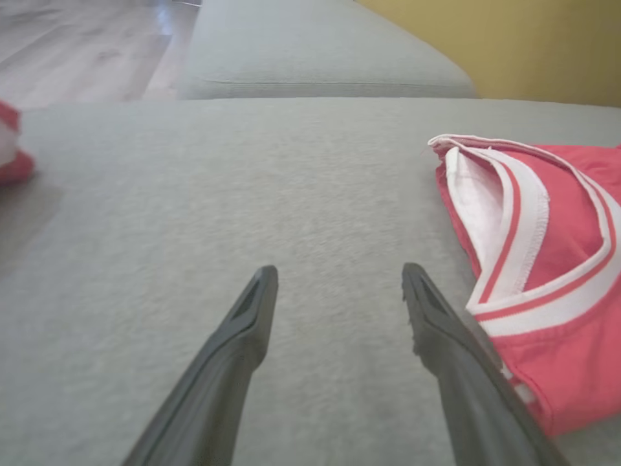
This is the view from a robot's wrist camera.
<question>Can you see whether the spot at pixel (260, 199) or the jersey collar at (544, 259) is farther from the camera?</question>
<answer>spot at pixel (260, 199)</answer>
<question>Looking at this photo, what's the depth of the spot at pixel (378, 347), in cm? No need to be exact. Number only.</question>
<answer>14</answer>
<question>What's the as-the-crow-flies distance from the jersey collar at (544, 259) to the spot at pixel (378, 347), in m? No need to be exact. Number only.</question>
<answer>0.09</answer>
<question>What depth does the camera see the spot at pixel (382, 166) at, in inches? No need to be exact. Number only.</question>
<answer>9</answer>
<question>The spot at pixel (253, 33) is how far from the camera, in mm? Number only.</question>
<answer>612</answer>
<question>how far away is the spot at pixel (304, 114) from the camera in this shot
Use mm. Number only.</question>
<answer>317</answer>
